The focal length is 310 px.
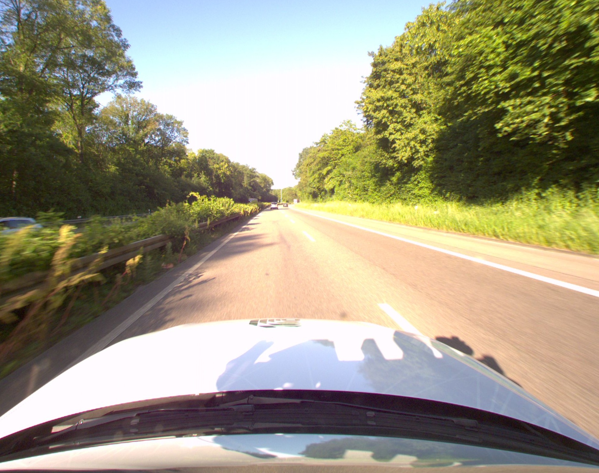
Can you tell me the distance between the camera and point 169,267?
742 cm

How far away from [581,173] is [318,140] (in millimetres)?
50976

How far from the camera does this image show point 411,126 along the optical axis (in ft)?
84.6

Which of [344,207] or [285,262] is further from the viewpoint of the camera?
[344,207]

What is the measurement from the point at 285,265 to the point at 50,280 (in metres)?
5.00

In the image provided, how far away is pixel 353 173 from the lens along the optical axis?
1811 inches

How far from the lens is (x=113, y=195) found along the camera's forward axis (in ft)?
121

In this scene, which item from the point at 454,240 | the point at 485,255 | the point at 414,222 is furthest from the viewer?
the point at 414,222

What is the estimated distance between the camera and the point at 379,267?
754cm

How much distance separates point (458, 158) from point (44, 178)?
3403 centimetres

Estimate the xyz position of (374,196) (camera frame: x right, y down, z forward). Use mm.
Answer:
(8636, -4765, 37195)

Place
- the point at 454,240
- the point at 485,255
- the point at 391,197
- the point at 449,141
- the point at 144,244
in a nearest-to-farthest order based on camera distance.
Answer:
the point at 144,244, the point at 485,255, the point at 454,240, the point at 449,141, the point at 391,197

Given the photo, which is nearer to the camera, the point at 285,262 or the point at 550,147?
the point at 285,262

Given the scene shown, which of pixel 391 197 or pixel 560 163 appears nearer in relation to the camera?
pixel 560 163

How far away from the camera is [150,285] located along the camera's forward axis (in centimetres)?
576

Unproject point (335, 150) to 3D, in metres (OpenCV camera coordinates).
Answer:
(6.82, -17.02, 61.50)

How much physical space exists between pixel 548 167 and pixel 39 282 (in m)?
18.6

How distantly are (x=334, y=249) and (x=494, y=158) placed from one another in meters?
12.9

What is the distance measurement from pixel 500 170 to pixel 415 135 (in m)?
7.18

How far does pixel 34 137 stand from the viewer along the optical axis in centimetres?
2140

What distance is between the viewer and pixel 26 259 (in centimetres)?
335

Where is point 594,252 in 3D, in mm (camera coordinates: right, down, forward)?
(7604, 352, 8974)

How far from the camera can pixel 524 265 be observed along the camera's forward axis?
25.2 ft
